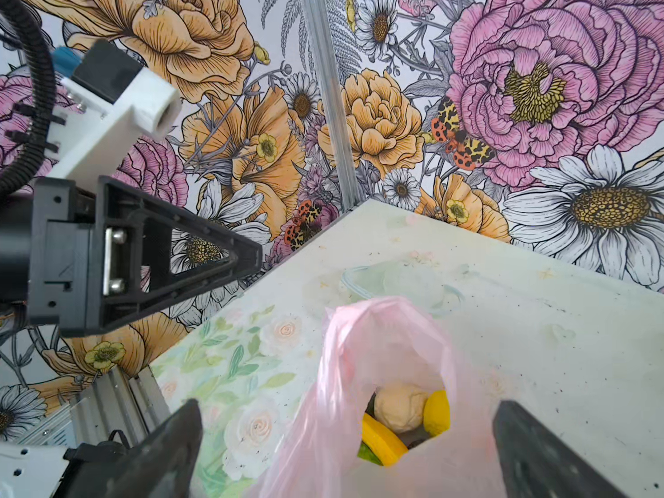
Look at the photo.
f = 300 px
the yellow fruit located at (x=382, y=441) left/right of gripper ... right
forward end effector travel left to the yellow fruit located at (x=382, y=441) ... 0.17 m
